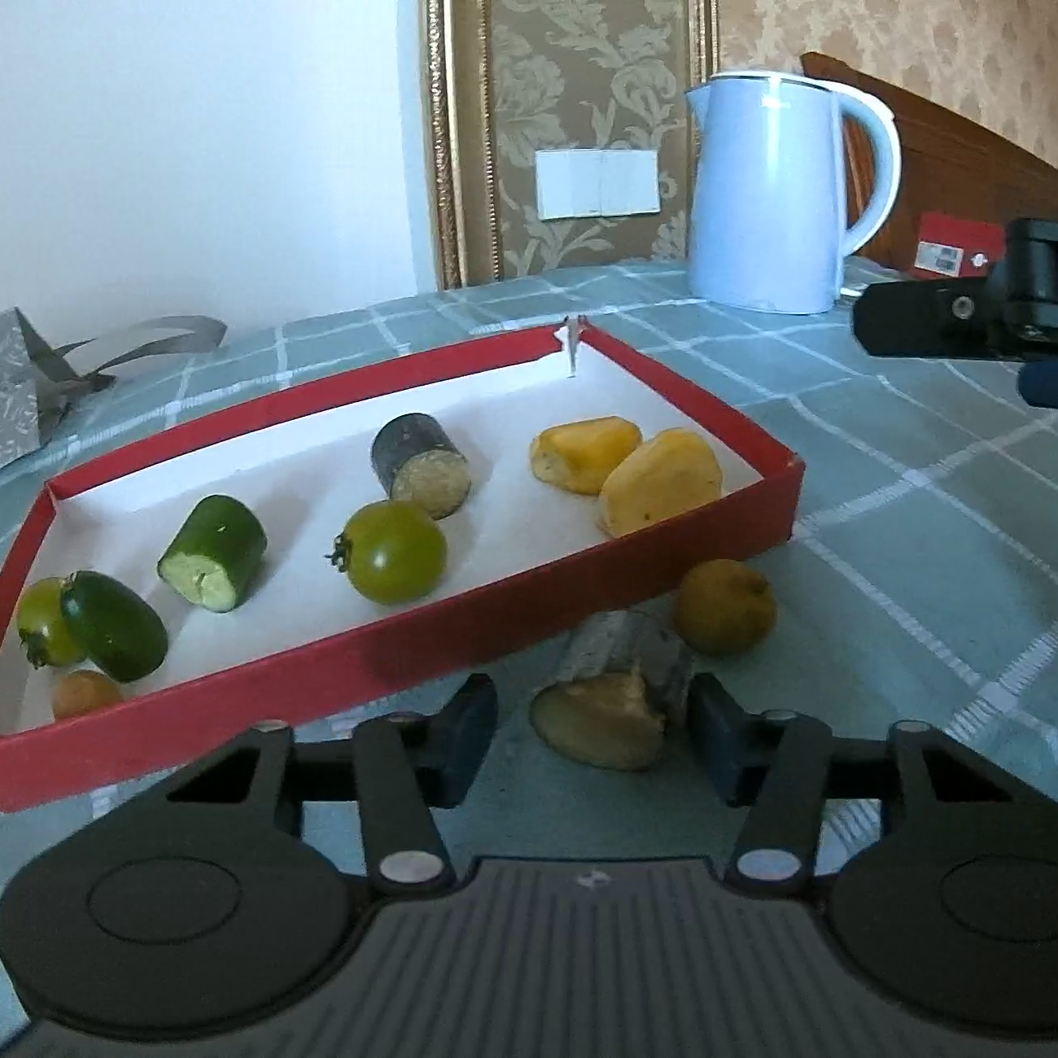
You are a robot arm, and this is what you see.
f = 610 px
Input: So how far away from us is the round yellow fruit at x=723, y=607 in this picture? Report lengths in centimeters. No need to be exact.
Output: 17 centimeters
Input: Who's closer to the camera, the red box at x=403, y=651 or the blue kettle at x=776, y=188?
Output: The red box
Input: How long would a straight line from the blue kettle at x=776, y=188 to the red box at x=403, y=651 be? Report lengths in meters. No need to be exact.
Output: 0.50 meters
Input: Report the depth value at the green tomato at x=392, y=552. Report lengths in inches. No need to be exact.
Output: 7 inches
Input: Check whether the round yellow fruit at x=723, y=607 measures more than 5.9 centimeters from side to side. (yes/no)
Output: No
